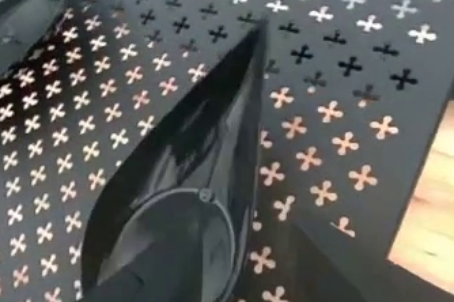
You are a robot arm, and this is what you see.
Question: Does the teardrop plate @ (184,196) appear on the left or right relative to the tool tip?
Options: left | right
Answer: left

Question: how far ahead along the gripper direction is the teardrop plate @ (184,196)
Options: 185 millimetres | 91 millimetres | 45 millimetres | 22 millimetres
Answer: 22 millimetres

